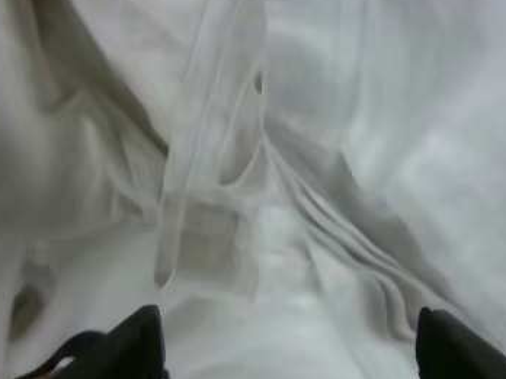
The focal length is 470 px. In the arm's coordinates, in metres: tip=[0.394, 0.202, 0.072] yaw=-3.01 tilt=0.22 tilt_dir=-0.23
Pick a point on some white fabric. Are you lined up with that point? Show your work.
White fabric: at (436, 86)
Spot straight below the gripper: (345, 187)
Error right in the image ≈ 0.027 m
Error up in the image ≈ 0.036 m
Image right, in the arm's axes = (cos(yaw), sin(yaw)) = (cos(-3.01), sin(-3.01)) = (-0.991, -0.131)
Image up, in the arm's axes = (-sin(yaw), cos(yaw)) = (0.131, -0.991)
Move = error right × image right + error up × image up = 0.027 × (-0.991, -0.131) + 0.036 × (0.131, -0.991) = (-0.022, -0.039) m
New position = tip + move = (0.394, 0.202) + (-0.022, -0.039) = (0.372, 0.163) m
Distance to move = √((-0.022)² + (-0.039)²) = 0.045 m
Lined up (within 0.02 m)? 0.045 ≥ 0.02, so no
